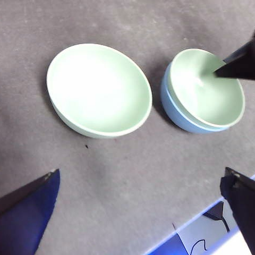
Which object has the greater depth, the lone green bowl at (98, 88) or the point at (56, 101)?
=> lone green bowl at (98, 88)
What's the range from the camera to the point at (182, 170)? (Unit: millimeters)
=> 368
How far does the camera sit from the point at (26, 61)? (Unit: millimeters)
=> 351
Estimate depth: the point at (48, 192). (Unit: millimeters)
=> 117
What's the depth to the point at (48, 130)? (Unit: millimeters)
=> 322
